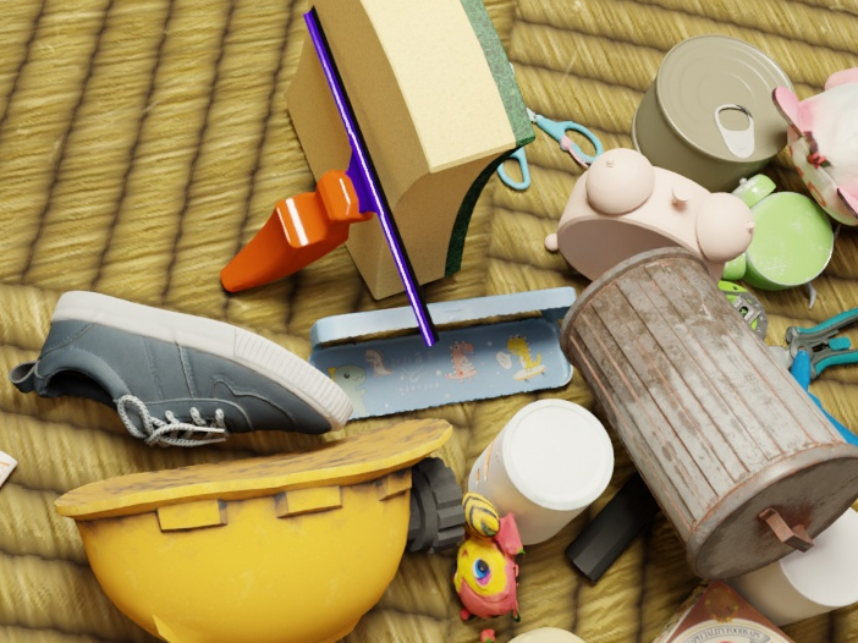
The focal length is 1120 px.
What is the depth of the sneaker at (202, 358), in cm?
78.6
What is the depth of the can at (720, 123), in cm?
98.1
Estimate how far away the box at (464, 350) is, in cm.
85.8
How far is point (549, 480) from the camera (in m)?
0.770
